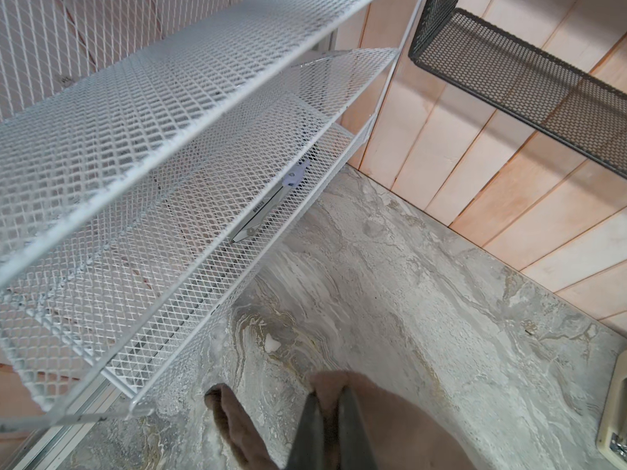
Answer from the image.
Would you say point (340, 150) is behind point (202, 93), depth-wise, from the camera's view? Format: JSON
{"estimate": true}
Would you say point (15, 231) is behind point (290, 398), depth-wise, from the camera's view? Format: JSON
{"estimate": false}
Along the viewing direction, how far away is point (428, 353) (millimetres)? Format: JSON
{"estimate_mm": 368}
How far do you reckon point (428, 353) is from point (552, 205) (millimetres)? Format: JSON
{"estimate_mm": 253}
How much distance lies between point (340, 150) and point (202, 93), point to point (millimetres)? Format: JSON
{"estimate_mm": 247}
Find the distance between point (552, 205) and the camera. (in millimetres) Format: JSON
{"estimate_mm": 373}
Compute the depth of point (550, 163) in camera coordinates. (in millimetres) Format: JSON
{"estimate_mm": 344}
